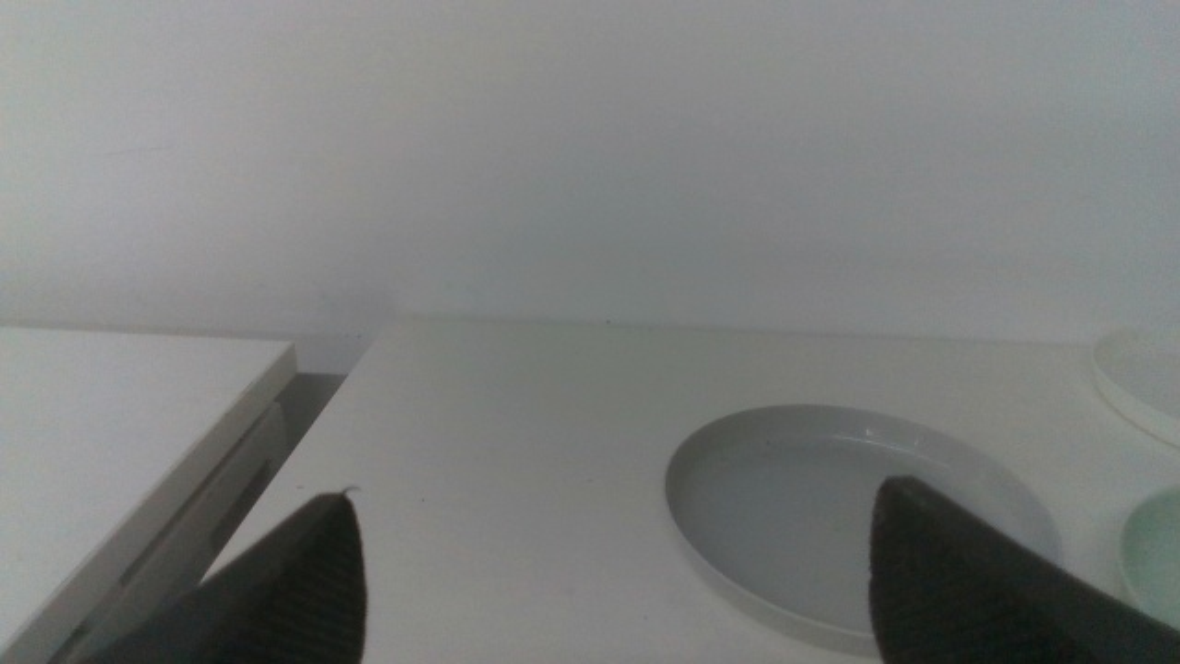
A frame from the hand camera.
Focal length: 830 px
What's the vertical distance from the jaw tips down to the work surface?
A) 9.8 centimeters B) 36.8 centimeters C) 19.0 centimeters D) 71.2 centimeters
C) 19.0 centimeters

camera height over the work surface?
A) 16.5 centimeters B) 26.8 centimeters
B) 26.8 centimeters

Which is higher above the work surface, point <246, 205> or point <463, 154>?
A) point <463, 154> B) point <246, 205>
A) point <463, 154>

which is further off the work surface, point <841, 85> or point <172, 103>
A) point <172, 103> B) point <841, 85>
B) point <841, 85>

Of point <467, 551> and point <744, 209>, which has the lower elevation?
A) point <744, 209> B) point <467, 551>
B) point <467, 551>

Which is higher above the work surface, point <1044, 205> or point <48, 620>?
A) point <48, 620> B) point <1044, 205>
B) point <1044, 205>

